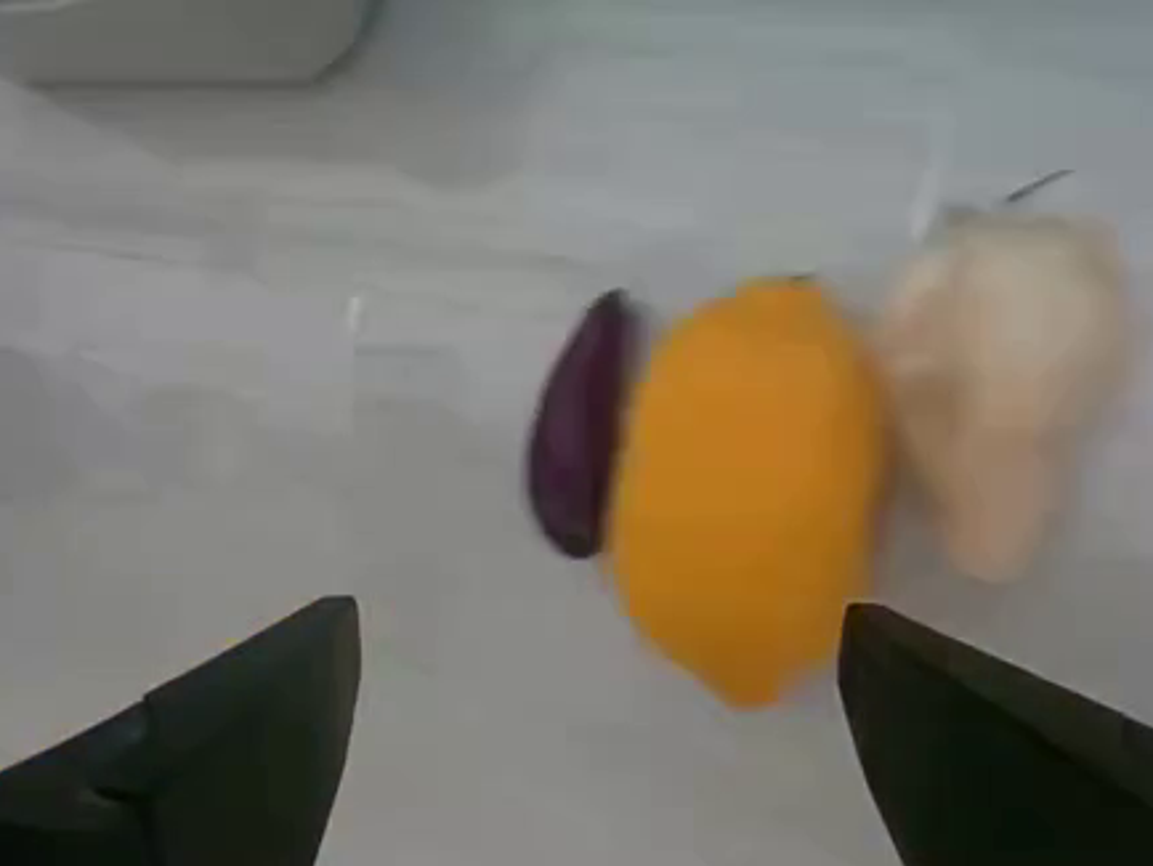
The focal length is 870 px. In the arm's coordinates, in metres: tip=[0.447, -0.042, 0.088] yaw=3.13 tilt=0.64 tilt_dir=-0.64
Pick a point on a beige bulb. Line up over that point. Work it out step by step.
Beige bulb: pixel (1002, 378)
Spot straight below the gripper: (725, 592)
Error right in the picture: about 0.043 m
Error up in the picture: about 0.035 m
Picture right, in the arm's axes = (cos(yaw), sin(yaw)) = (cos(3.13), sin(3.13)) = (-1.000, 0.012)
Picture up, in the arm's axes = (-sin(yaw), cos(yaw)) = (-0.012, -1.000)
Move = error right * picture right + error up * picture up = 0.043 * (-1.000, 0.012) + 0.035 * (-0.012, -1.000) = (-0.043, -0.034) m
Goal = tip + move = (0.447, -0.042) + (-0.043, -0.034) = (0.404, -0.076) m
Length of the move = sqrt((-0.043)^2 + (-0.034)^2) = 0.055 m
Lined up to begin with (within 0.02 m)? 0.055 >= 0.02, so no
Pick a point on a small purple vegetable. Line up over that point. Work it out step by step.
Small purple vegetable: pixel (577, 460)
Spot straight below the gripper: (725, 592)
Error right in the picture: about -0.042 m
Error up in the picture: about 0.024 m
Picture right, in the arm's axes = (cos(yaw), sin(yaw)) = (cos(3.13), sin(3.13)) = (-1.000, 0.012)
Picture up, in the arm's axes = (-sin(yaw), cos(yaw)) = (-0.012, -1.000)
Move = error right * picture right + error up * picture up = -0.042 * (-1.000, 0.012) + 0.024 * (-0.012, -1.000) = (0.042, -0.025) m
Goal = tip + move = (0.447, -0.042) + (0.042, -0.025) = (0.489, -0.067) m
Length of the move = sqrt(0.042^2 + (-0.025)^2) = 0.049 m
Lined up to begin with (within 0.02 m)? 0.049 >= 0.02, so no
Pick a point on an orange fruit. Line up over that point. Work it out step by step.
Orange fruit: pixel (742, 484)
Spot straight below the gripper: (725, 592)
Error right in the picture: about 0.004 m
Error up in the picture: about 0.018 m
Picture right, in the arm's axes = (cos(yaw), sin(yaw)) = (cos(3.13), sin(3.13)) = (-1.000, 0.012)
Picture up, in the arm's axes = (-sin(yaw), cos(yaw)) = (-0.012, -1.000)
Move = error right * picture right + error up * picture up = 0.004 * (-1.000, 0.012) + 0.018 * (-0.012, -1.000) = (-0.004, -0.018) m
Goal = tip + move = (0.447, -0.042) + (-0.004, -0.018) = (0.443, -0.060) m
Length of the move = sqrt((-0.004)^2 + (-0.018)^2) = 0.018 m
Lined up to begin with (within 0.02 m)? 0.018 < 0.02, so yes
